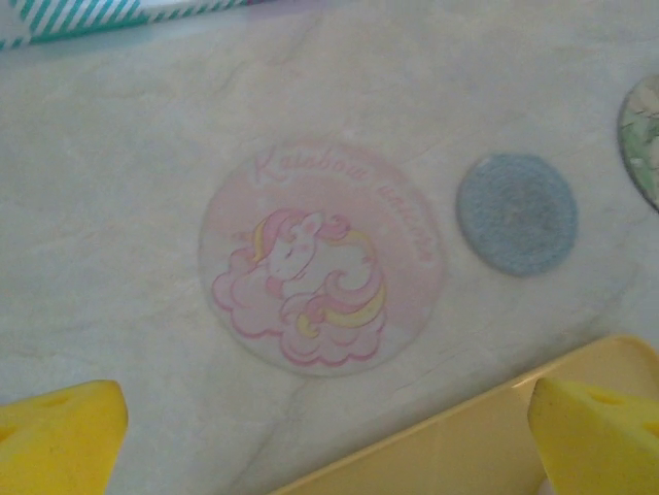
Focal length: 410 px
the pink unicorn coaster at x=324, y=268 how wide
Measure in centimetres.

Approximately 18.4 cm

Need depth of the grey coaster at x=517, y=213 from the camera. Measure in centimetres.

Approximately 33.0 cm

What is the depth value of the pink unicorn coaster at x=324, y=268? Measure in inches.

Approximately 11.8 in

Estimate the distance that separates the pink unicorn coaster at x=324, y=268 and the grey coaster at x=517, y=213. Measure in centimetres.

Approximately 16.7 cm

